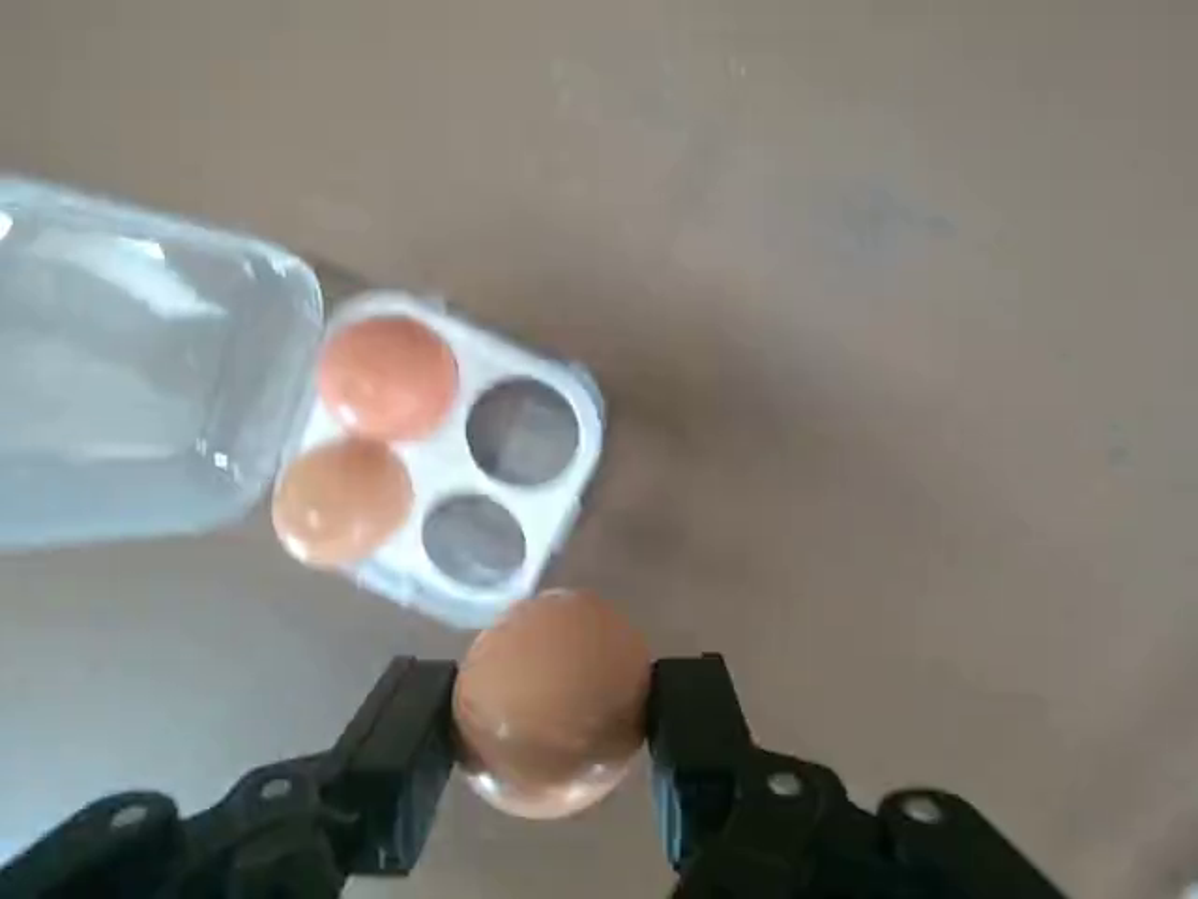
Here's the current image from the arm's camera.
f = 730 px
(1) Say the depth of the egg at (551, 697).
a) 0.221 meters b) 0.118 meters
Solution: b
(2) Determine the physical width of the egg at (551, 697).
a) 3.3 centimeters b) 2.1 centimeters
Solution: a
